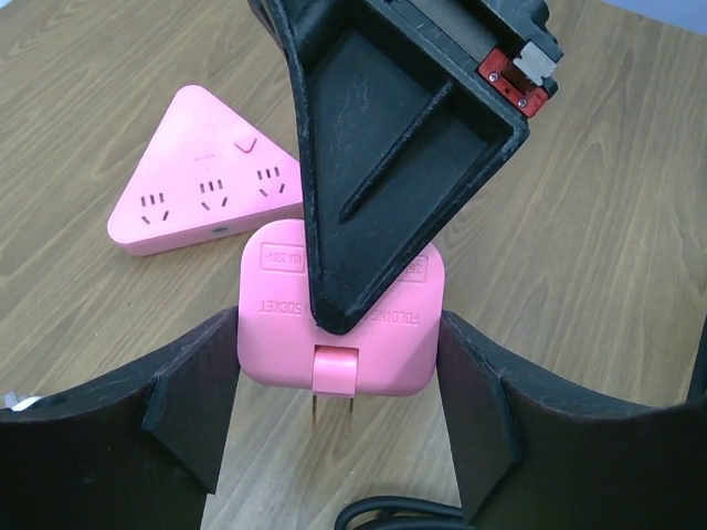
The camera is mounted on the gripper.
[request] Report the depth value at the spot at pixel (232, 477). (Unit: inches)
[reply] 10.2in
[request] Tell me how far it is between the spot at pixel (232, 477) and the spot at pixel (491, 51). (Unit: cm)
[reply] 26.0cm
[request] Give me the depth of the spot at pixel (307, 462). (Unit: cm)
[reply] 26.5cm
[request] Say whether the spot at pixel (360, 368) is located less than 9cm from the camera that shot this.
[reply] Nope
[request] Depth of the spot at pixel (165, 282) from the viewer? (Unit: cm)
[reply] 31.3cm
